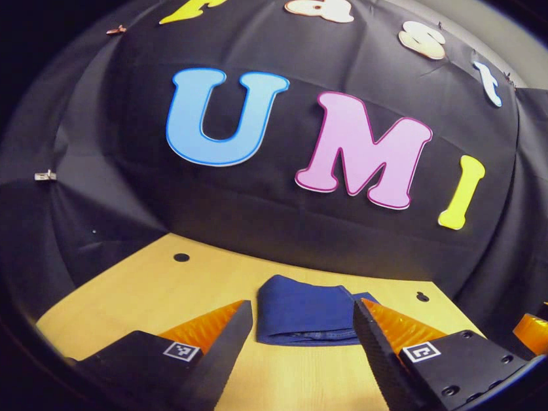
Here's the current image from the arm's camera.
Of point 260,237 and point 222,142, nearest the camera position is point 222,142.
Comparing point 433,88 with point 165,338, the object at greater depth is point 433,88.
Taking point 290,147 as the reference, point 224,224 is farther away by 10.9 centimeters.
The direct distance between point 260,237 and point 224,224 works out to 12.0 centimeters.
